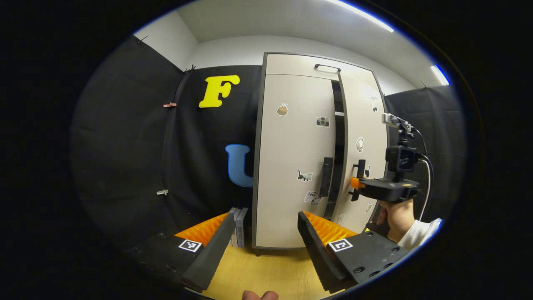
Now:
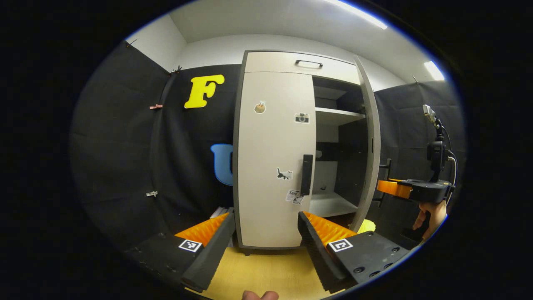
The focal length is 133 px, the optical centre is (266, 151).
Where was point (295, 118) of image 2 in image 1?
[316, 122]
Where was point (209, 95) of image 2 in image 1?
[224, 95]
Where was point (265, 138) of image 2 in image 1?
[287, 140]
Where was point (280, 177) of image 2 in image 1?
[301, 179]
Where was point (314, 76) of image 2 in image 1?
[333, 81]
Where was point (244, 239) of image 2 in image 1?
[258, 239]
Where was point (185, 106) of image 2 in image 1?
[200, 105]
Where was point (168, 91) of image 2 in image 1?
[182, 90]
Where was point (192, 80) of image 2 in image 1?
[207, 79]
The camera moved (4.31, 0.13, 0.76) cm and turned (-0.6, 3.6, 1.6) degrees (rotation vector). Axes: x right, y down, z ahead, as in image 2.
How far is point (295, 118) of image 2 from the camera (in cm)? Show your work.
Match in image 1: (316, 122)
Lens distortion: too large to triangulate
Estimated depth ≈ 41.9 cm
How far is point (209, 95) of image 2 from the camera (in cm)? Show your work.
Match in image 1: (224, 95)
Lens distortion: too large to triangulate
Estimated depth ≈ 79.7 cm
